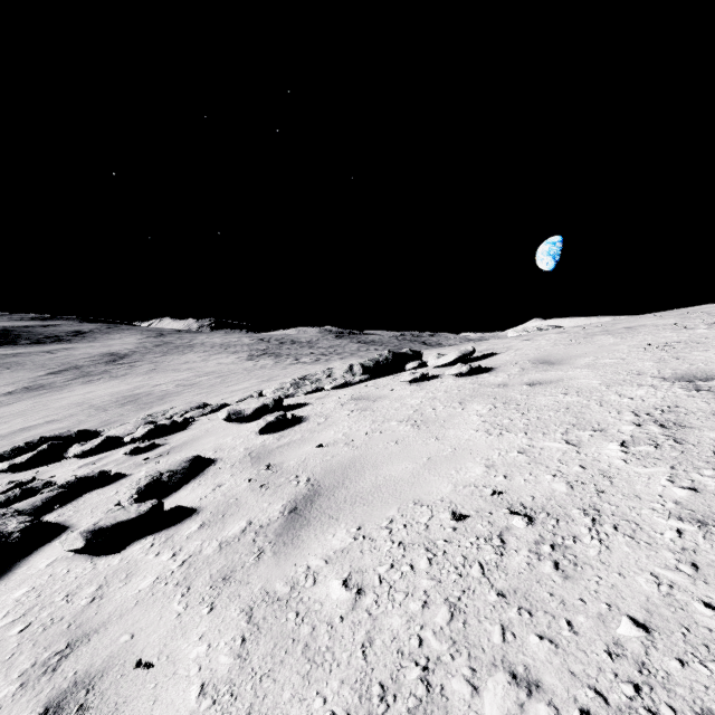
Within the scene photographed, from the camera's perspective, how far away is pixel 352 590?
1.55m

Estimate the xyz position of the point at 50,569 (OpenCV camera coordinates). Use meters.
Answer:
(-2.20, 1.52, 2.57)

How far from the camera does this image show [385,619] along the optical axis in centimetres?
135

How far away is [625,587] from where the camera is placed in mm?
1214

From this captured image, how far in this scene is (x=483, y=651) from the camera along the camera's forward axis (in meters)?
1.13

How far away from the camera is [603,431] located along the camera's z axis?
7.77ft

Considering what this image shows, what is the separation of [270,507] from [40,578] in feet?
5.30

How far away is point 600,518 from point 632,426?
42.9 inches

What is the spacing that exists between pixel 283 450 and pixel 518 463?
2577 millimetres

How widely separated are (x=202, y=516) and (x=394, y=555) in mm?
1777

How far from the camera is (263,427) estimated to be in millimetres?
4984

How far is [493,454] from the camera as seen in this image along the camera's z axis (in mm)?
2490

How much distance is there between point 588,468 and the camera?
1.99 metres

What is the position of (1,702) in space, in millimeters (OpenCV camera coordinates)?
(-1451, 1406, 1458)

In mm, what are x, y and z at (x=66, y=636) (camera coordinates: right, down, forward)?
(-1440, 1379, 1769)

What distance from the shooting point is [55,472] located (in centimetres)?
639

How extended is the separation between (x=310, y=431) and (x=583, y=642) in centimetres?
371

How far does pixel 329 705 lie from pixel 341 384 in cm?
682

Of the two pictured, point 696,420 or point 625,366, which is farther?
point 625,366

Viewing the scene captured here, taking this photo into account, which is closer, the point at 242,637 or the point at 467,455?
the point at 242,637

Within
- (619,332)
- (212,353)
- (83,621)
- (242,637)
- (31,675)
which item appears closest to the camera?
(242,637)

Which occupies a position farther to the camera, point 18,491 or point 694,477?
point 18,491

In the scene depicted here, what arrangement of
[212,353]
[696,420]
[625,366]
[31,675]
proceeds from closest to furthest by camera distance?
[31,675] < [696,420] < [625,366] < [212,353]
